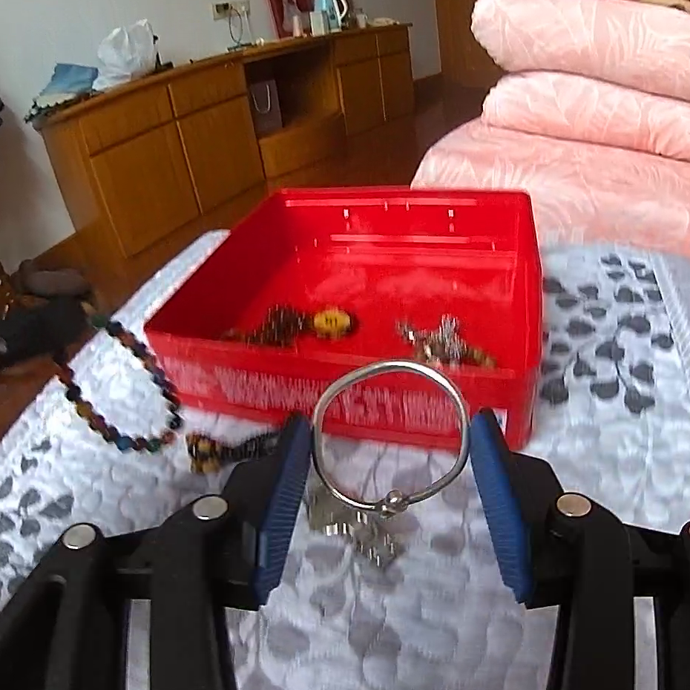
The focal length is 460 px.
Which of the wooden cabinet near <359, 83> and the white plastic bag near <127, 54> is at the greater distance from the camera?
the wooden cabinet
